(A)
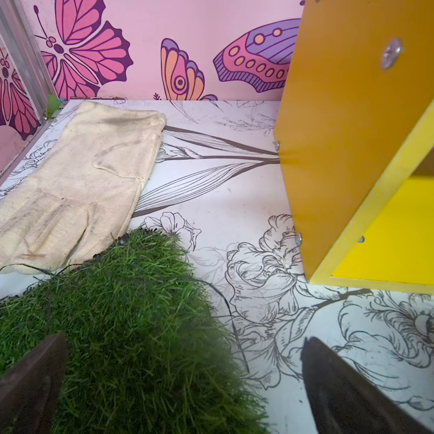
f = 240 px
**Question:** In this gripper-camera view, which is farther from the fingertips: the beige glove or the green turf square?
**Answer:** the beige glove

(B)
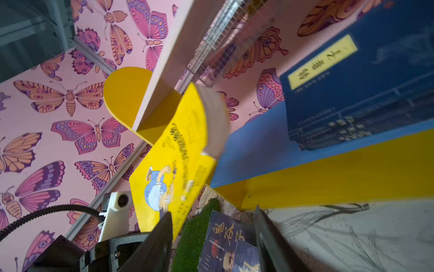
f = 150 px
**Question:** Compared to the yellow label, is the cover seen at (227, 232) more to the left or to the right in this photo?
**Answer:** left

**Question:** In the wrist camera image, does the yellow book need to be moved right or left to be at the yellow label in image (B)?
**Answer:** right

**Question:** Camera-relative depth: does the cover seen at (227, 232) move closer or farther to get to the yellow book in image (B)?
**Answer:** closer

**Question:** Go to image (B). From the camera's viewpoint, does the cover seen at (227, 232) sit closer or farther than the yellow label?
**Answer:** farther

